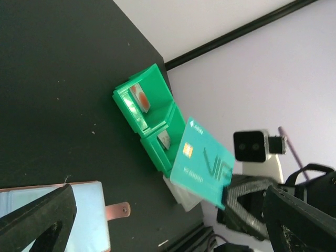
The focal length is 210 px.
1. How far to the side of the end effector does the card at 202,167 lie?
That's 0.026 m right.
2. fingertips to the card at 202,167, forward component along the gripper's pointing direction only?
0.068 m from the fingertips.
